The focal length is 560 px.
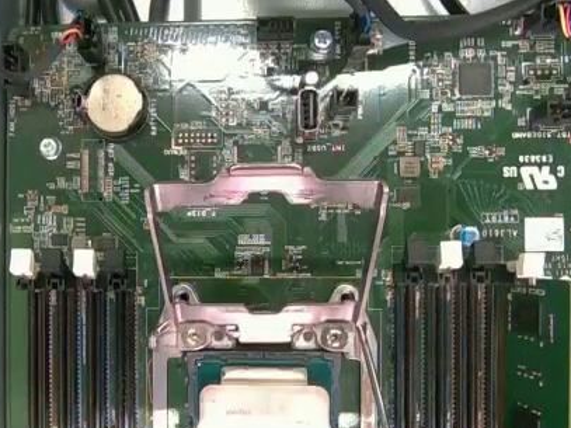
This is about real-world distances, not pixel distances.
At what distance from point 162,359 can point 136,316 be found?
0.056ft

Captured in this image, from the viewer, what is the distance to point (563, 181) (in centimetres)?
19.9

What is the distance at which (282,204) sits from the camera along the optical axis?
192mm

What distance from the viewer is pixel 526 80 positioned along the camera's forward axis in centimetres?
20.0

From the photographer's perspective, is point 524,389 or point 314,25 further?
point 314,25

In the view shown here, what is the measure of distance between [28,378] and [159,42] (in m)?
0.125

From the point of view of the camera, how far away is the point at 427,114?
0.649ft

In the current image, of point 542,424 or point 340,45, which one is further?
point 340,45

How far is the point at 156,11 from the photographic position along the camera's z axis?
8.16 inches

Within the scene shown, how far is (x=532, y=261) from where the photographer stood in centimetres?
17.5

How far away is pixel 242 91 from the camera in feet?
0.639

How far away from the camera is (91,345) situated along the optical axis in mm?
182

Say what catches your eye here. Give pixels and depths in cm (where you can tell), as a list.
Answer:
- cpu cover (268,195)
- green circuit board (240,93): 19.5 cm

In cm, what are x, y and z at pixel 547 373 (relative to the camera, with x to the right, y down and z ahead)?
(7.5, 4.6, 16.6)

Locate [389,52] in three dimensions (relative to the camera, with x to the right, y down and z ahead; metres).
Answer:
(0.035, -0.055, 0.199)

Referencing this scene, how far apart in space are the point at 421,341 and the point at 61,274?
0.121 m

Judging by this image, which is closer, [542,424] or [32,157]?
[542,424]
